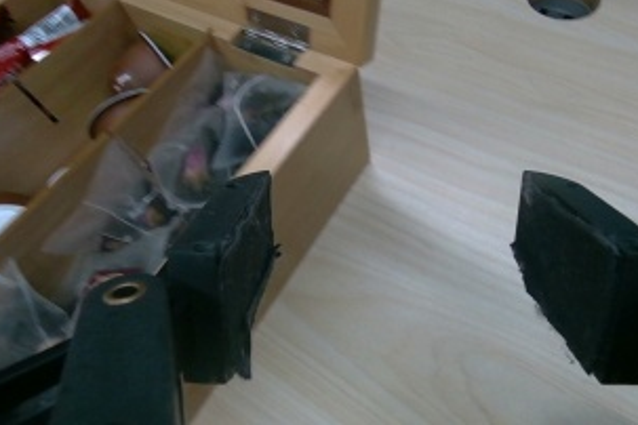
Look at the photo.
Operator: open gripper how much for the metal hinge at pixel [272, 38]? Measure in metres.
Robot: 0.020 m
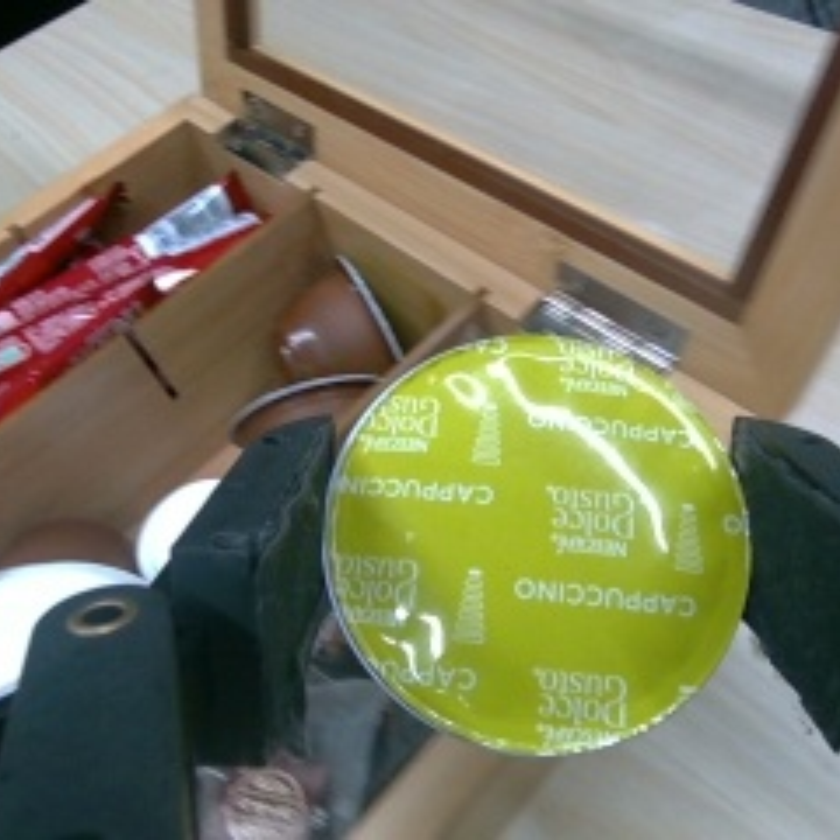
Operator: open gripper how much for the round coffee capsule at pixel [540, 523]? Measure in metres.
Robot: 0.045 m
